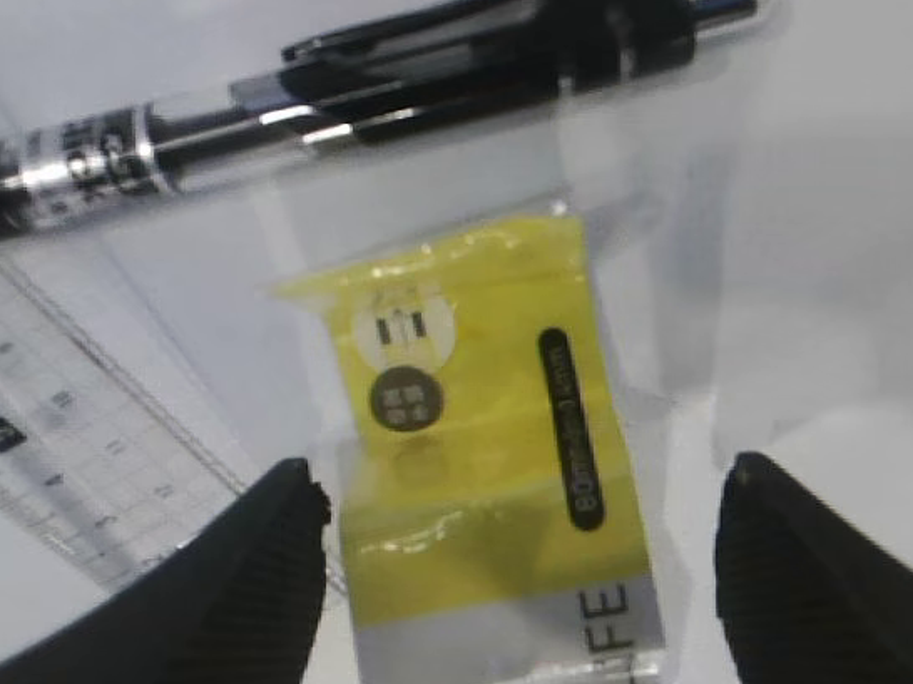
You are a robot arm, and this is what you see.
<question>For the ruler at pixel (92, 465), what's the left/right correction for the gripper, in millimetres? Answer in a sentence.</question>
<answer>The TCP must translate sideways to align with the ruler at pixel (92, 465), by 61 millimetres left.</answer>
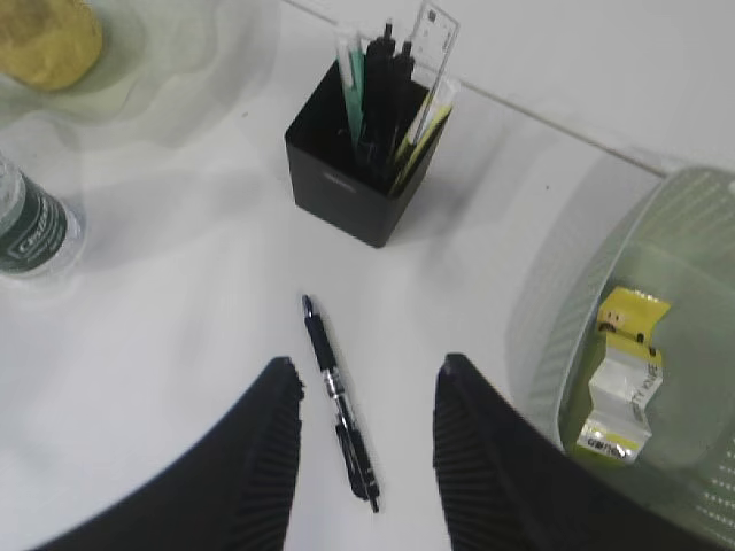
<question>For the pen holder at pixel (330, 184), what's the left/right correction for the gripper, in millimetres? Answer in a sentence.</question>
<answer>The TCP must translate sideways to align with the pen holder at pixel (330, 184), by 16 millimetres left.</answer>
